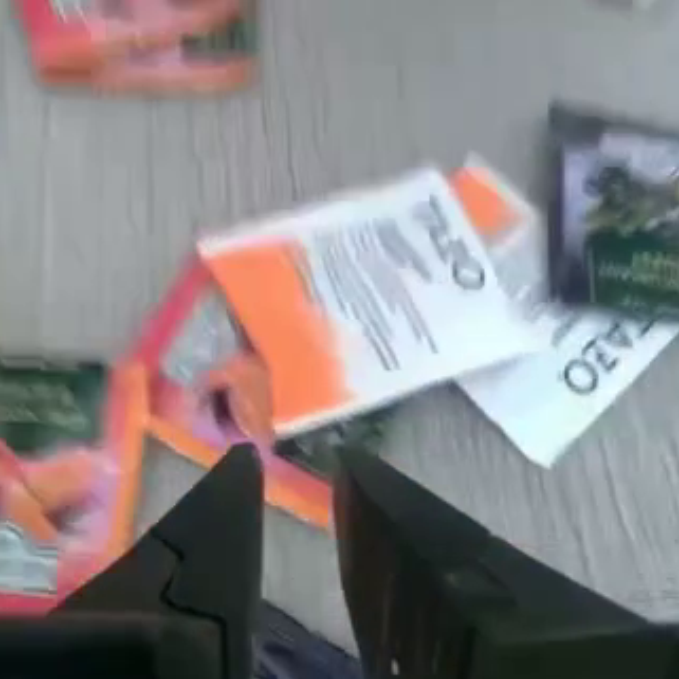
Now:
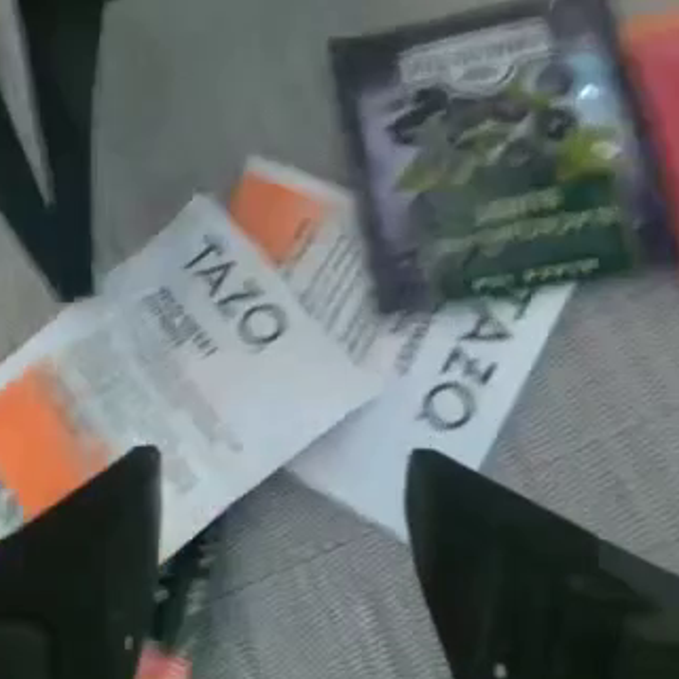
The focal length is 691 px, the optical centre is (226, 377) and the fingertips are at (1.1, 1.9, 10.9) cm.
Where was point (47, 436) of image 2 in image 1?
[290, 295]
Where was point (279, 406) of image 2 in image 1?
[467, 335]
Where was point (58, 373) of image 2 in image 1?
[304, 251]
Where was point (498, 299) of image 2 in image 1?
[629, 318]
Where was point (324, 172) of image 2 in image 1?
[524, 189]
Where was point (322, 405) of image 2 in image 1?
[497, 345]
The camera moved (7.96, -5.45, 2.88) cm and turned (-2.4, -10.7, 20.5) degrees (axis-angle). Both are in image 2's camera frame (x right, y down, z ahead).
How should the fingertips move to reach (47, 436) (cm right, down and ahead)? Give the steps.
In image 1: (290, 295)
Lens distortion: small
With the camera's turn undone = (290, 295) rotated by (2.4, 10.7, -20.5) degrees = (382, 222)
Disparity in x = 382 − 47 = 335 px
Pixels from centre = 382 − 226 = 156 px
Depth = (focal length × move right − pixels from centre × move ahead) / disparity = (691 × 7.96 − 156 × 2.88) / 335 = (5500.36 − 449.28) / 335 = 5051.08 / 335 = 15.1 cm
Right of the camera = (x − centre x) × depth / focal length = (47 − 226) × 15.1 / 691 = -3.9 cm
Down from the camera = (y − centre y) × depth / focal length = (436 − 377) × 15.1 / 691 = 1.3 cm
Offset = (right, down, depth) − fingertips = (-3.9, 1.3, 15.1) − (1.1, 1.9, 10.9) = (-5.0, -0.6, 4.2) cm
Would the fingertips close on that exact spot? no
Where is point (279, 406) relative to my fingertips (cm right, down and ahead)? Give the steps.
In image 1: (467, 335)
Lens distortion: small
With the camera's turn undone = (467, 335) rotated by (2.4, 10.7, -20.5) degrees = (583, 188)
Disparity in x = 583 − 279 = 304 px
Pixels from centre = 583 − 226 = 357 px
Depth = (focal length × move right − pixels from centre × move ahead) / disparity = (691 × 7.96 − 357 × 2.88) / 304 = (5500.36 − 1028.16) / 304 = 4472.2 / 304 = 14.7 cm
Right of the camera = (x − centre x) × depth / focal length = (279 − 226) × 14.7 / 691 = 1.1 cm
Down from the camera = (y − centre y) × depth / focal length = (406 − 377) × 14.7 / 691 = 0.6 cm
Offset = (right, down, depth) − fingertips = (1.1, 0.6, 14.7) − (1.1, 1.9, 10.9) = (0.0, -1.3, 3.8) cm
Would the fingertips close on that exact spot? no
